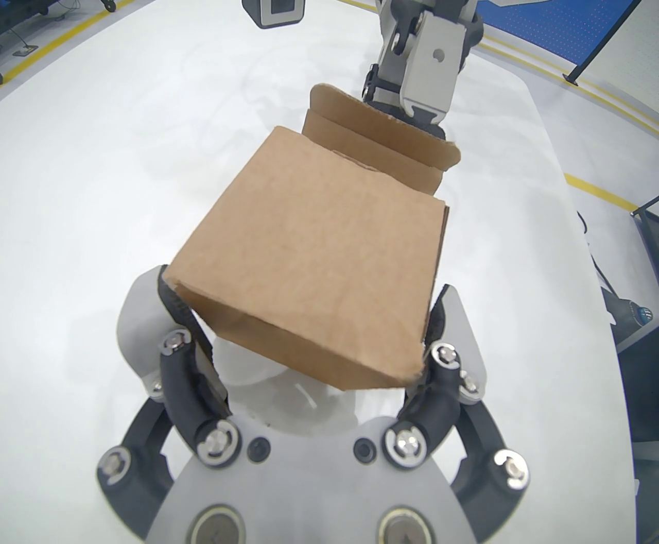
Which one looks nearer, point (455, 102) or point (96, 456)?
point (96, 456)

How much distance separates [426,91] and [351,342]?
0.366 feet

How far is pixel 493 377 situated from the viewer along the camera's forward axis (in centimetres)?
16.1

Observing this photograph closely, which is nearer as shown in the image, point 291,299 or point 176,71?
point 291,299

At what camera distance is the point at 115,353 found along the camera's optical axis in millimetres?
128

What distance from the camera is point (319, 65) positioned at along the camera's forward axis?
0.953ft

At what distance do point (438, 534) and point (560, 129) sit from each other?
2537mm

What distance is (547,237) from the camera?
0.780 feet

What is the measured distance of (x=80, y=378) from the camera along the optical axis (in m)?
0.119

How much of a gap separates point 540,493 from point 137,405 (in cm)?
23.8

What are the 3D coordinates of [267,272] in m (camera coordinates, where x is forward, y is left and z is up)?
(0.078, 0.015, 0.001)

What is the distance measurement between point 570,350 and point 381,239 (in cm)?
21.4

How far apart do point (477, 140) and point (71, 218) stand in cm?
40.6

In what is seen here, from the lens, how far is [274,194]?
92 mm

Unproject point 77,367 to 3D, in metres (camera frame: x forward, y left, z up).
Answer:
(0.121, 0.125, -0.048)

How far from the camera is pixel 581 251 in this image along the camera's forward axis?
241 millimetres

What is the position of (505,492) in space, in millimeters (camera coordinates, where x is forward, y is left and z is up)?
(55, -47, -53)

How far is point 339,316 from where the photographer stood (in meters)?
0.076

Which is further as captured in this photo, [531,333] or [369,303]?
[531,333]

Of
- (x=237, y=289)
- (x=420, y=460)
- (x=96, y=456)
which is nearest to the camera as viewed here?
(x=420, y=460)

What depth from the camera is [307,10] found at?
14.10 inches

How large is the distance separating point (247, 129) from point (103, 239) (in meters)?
0.149

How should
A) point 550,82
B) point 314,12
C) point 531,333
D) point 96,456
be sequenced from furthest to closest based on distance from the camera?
point 550,82, point 314,12, point 531,333, point 96,456
